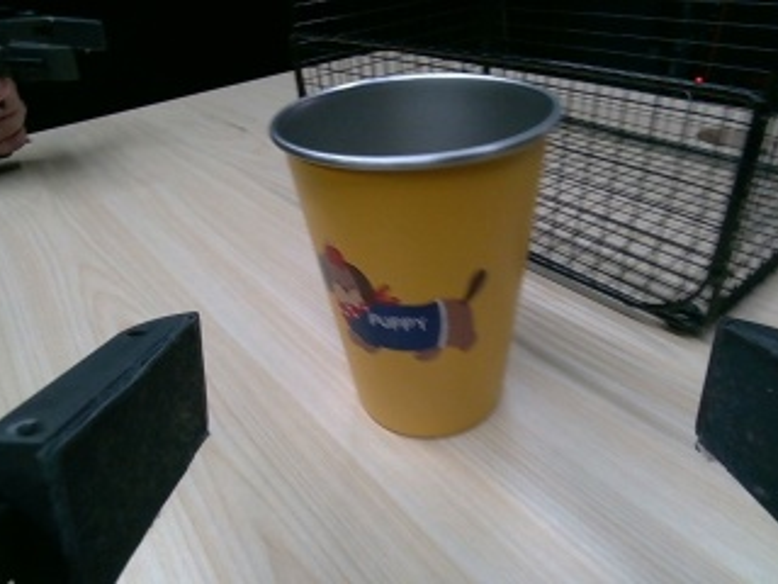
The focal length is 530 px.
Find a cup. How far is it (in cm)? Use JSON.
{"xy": [419, 244], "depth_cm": 14.2}
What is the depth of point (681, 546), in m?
0.16
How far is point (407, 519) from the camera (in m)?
0.17
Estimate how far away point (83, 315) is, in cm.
28.3
